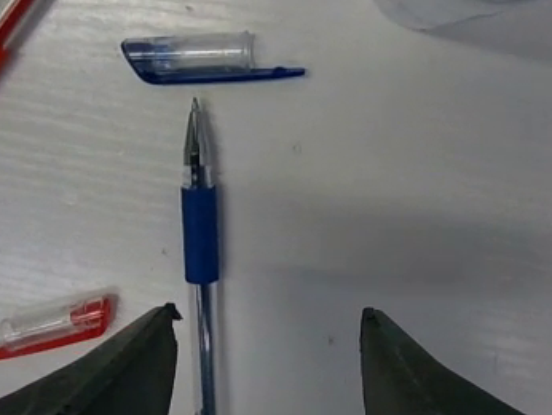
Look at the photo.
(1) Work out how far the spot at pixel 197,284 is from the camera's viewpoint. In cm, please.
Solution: 19.6 cm
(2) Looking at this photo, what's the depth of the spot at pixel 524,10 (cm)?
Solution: 17.5 cm
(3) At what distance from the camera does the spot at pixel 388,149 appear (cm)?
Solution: 18.5 cm
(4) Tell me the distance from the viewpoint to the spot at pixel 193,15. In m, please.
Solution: 0.180 m
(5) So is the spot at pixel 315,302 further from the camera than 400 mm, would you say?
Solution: No
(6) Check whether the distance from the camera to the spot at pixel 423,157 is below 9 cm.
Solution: No
